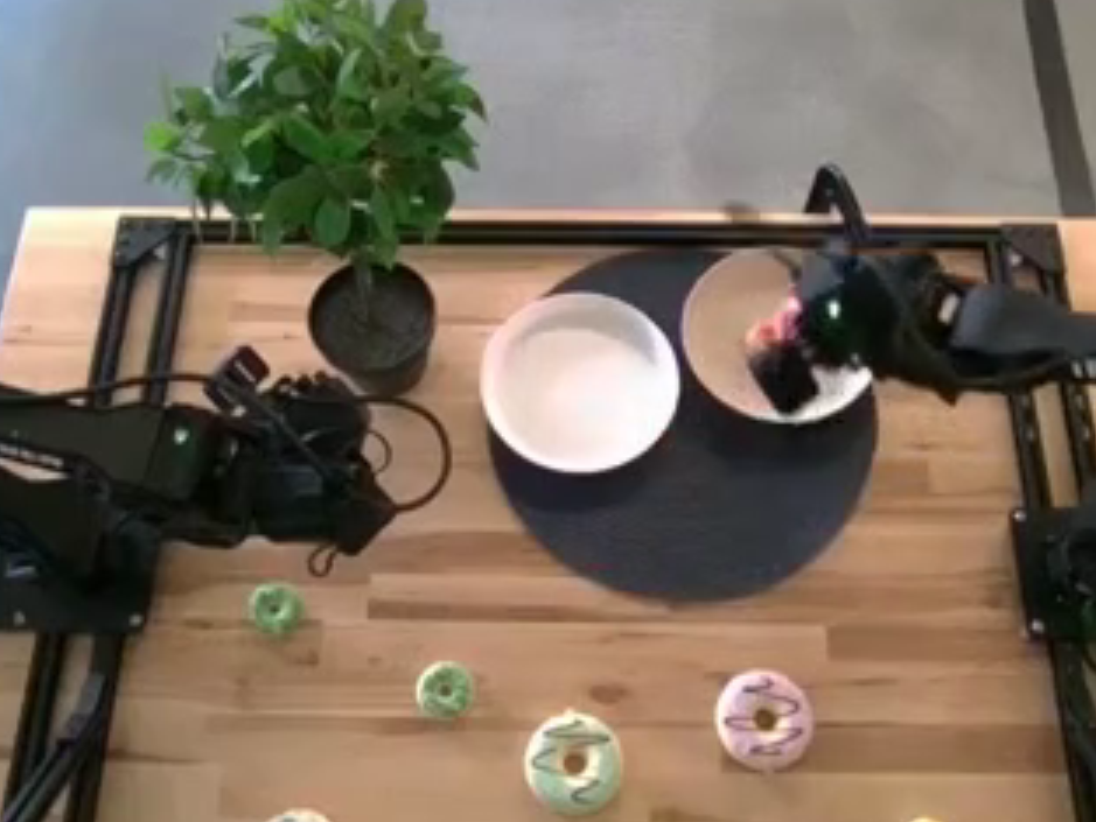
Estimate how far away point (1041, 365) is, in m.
0.78
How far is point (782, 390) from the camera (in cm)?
95.2
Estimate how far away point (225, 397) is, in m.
0.88
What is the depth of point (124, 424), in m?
0.72
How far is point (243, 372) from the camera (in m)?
0.86
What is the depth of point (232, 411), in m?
0.88
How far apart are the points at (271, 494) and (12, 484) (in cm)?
26.0
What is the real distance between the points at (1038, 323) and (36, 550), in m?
0.78
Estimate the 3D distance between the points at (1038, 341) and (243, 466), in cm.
55.2
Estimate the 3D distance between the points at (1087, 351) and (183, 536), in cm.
63.5
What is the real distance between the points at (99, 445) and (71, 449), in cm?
1.7
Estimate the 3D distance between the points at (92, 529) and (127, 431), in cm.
24.4
